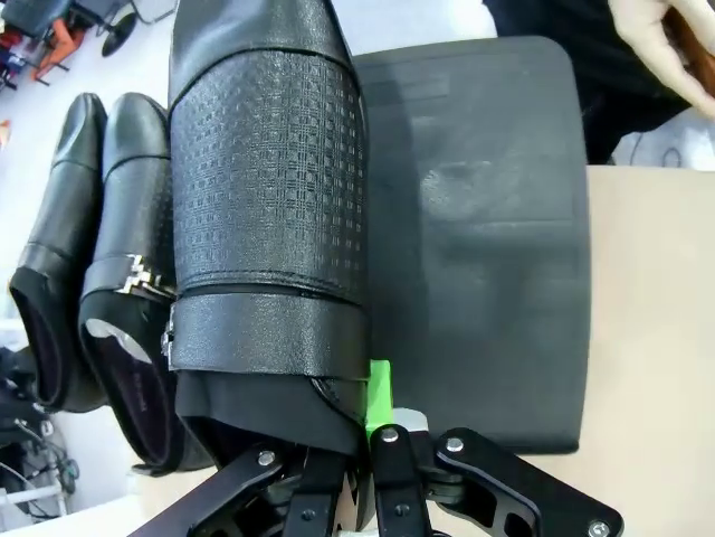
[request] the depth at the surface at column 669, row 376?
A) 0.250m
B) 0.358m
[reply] A
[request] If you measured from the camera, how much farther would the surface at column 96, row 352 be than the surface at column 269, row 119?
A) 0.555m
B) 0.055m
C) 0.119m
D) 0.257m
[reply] C
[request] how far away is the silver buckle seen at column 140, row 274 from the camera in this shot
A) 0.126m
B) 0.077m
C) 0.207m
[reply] C
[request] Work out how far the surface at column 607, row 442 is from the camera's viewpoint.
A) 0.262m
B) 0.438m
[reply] A
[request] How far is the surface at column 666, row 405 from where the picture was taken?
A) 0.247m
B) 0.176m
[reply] A
